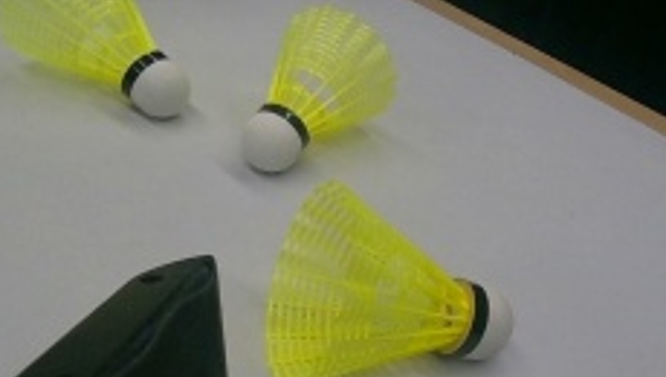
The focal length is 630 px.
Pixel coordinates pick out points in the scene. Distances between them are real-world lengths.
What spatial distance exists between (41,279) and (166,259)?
0.129 ft

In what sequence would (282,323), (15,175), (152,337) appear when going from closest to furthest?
(152,337), (282,323), (15,175)

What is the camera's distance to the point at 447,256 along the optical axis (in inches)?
10.52

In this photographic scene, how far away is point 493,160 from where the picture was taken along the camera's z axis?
34.6 centimetres

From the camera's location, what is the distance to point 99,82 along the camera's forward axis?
12.76 inches

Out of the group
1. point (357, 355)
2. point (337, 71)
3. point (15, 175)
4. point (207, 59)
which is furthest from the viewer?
point (207, 59)

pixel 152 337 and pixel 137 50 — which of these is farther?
pixel 137 50

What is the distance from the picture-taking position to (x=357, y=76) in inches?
12.07

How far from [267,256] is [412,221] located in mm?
72

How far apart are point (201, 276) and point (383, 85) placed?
23.6 cm

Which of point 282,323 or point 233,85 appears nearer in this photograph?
point 282,323

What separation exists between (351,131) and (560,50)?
4.583 feet

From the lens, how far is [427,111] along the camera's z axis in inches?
14.95

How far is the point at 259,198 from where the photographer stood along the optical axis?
0.909ft

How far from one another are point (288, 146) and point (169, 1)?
0.20 metres

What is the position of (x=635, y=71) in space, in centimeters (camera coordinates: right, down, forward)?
(79.6, -31.1, 159.3)

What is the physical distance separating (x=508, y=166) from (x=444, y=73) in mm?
117

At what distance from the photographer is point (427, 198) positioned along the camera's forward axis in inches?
11.88

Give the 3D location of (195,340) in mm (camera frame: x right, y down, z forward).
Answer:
(-19, 21, 88)

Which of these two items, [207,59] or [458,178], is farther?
[207,59]

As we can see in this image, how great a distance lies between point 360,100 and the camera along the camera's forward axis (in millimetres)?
311

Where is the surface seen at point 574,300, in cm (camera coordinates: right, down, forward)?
(10.4, 4.8, 25.7)

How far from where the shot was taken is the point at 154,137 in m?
0.30
